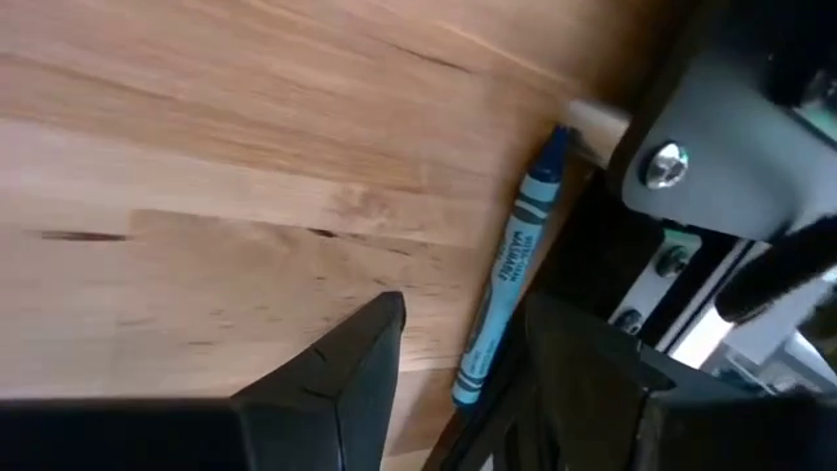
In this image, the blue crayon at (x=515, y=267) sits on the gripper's right.
